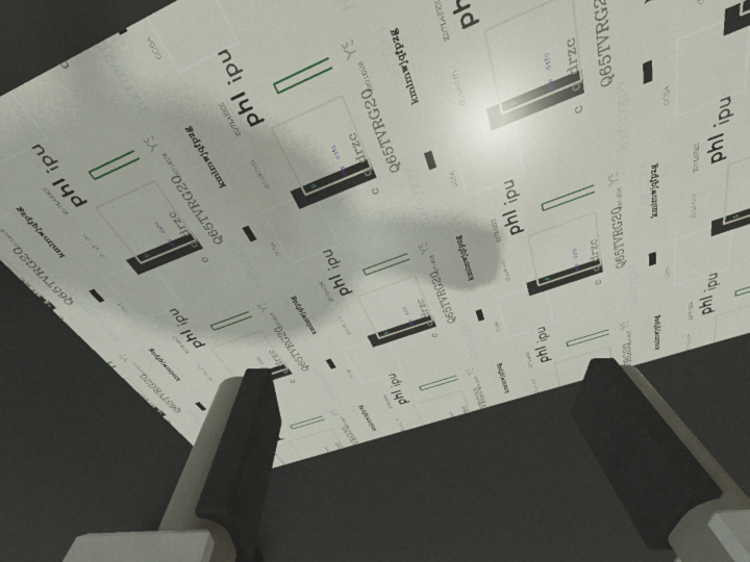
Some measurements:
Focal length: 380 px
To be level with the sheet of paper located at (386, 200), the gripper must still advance 6.4 centimeters.
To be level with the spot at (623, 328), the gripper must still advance 6.3 centimeters.
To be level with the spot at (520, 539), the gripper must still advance 6.2 centimeters.
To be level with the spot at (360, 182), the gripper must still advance 6.4 centimeters.
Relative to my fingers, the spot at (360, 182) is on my left.
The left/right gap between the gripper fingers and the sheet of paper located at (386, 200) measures 0.9 centimeters left.
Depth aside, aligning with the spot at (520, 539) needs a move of 9.4 centimeters right and 22.6 centimeters down.
